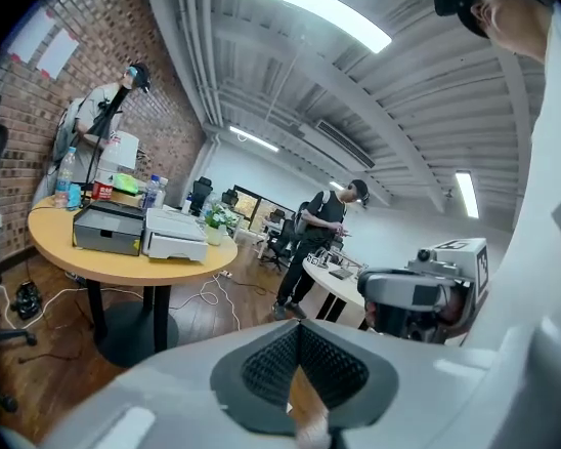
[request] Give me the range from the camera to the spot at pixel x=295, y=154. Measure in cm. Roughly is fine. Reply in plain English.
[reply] The estimated depth of the spot at pixel x=295, y=154 from the camera is 417 cm.
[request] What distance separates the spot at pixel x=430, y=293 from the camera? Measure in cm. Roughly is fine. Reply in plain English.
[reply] The spot at pixel x=430, y=293 is at a depth of 9 cm.
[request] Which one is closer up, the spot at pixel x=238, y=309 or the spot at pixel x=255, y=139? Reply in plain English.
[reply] Comparing the spot at pixel x=238, y=309 and the spot at pixel x=255, y=139, the smaller distance from the camera belongs to the spot at pixel x=238, y=309.
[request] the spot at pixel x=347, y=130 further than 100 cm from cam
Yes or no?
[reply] yes
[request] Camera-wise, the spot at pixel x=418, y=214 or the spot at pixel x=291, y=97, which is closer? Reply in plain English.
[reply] Of the spot at pixel x=418, y=214 and the spot at pixel x=291, y=97, the one in front from the camera's view is the spot at pixel x=291, y=97.
